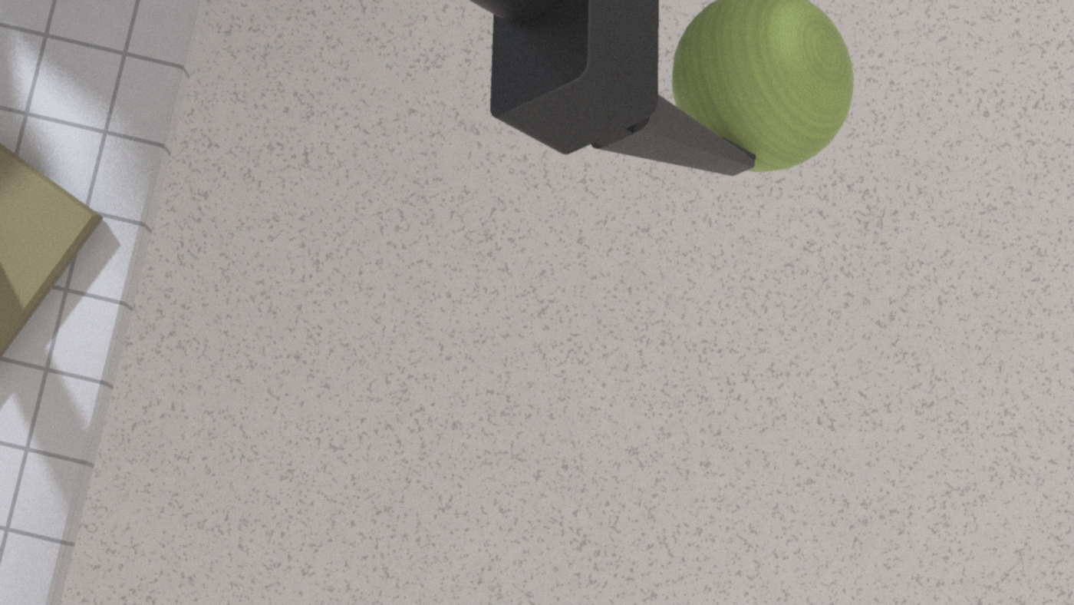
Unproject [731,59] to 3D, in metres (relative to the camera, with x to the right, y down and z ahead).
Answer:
(0.071, -0.088, 1.307)

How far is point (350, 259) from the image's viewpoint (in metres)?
2.171

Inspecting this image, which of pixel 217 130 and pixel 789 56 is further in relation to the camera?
pixel 217 130

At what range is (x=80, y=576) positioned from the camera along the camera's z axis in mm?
2154

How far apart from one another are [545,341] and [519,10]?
3.027 ft

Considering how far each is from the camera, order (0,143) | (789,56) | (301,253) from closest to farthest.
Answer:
(789,56)
(0,143)
(301,253)

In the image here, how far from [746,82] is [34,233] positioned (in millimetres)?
300

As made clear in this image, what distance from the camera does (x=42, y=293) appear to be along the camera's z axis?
4.647ft

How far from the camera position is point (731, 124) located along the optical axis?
131.2 cm

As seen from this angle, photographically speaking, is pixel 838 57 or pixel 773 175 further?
pixel 773 175

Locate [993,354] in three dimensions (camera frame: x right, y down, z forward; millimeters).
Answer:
(275, 31, 2167)

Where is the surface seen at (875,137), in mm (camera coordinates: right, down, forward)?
(205, -100, 2179)

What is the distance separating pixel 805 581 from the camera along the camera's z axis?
7.068ft

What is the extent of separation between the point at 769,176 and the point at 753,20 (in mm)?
868

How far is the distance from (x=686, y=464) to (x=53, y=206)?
0.806m

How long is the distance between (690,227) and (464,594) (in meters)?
0.259

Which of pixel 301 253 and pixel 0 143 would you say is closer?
pixel 0 143

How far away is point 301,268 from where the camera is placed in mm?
2171

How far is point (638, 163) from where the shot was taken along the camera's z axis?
2.177 metres

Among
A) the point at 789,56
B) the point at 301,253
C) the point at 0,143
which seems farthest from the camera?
the point at 301,253

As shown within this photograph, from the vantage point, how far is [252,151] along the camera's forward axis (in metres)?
2.177

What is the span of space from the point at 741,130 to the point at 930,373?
0.876 metres

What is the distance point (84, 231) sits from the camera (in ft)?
4.650
